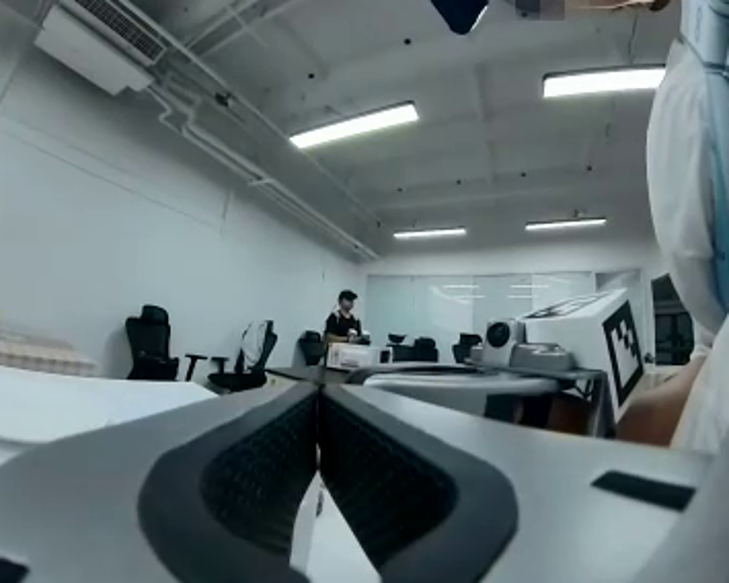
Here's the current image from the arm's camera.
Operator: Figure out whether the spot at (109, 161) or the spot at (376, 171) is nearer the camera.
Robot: The spot at (109, 161).
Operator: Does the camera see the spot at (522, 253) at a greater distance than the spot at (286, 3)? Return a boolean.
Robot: True
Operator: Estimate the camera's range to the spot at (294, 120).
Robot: 3.53 metres.
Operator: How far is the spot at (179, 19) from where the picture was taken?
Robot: 1.75 metres.
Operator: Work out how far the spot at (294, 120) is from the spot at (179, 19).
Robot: 1.90 metres.
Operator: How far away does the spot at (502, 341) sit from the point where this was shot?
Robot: 0.21 metres.
